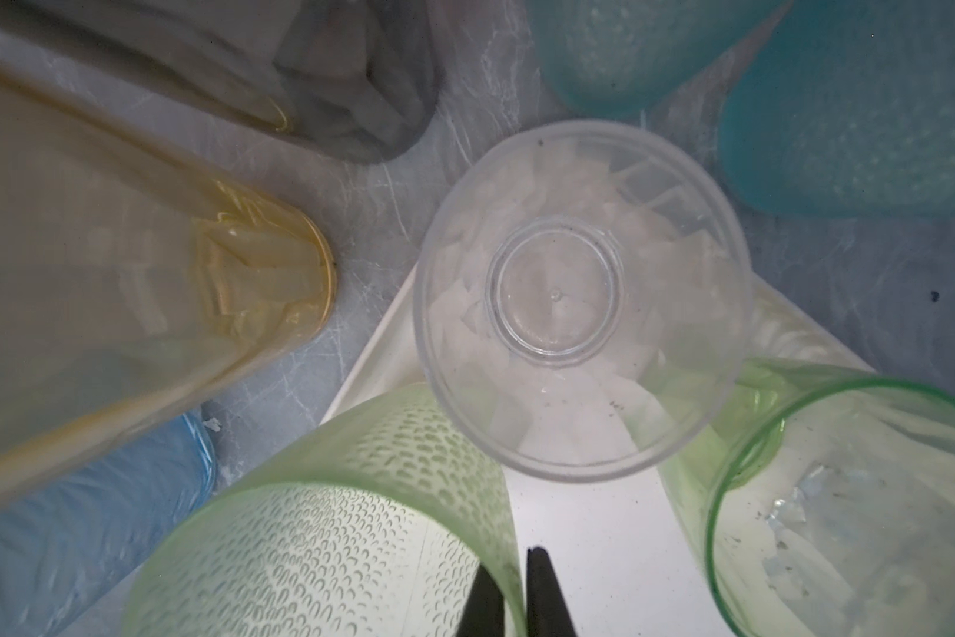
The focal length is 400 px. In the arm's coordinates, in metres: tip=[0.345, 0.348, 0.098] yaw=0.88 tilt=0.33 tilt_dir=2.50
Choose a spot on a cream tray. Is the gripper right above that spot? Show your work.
Cream tray: at (594, 582)
Going straight down, the gripper lands at: (520, 436)
Error right in the picture ≈ 0.035 m
Error up in the picture ≈ -0.066 m
Picture right, in the arm's axes = (cos(yaw), sin(yaw)) = (cos(0.88), sin(0.88)) = (0.637, 0.771)
Picture up, in the arm's axes = (-sin(yaw), cos(yaw)) = (-0.771, 0.637)
Move = error right × picture right + error up × picture up = 0.035 × (0.637, 0.771) + (-0.066) × (-0.771, 0.637) = (0.073, -0.015) m
New position = tip + move = (0.345, 0.348) + (0.073, -0.015) = (0.418, 0.333) m
Length of the move = √(0.073² + (-0.015)²) = 0.075 m
Lined up (within 0.02 m)? 0.075 ≥ 0.02, so no
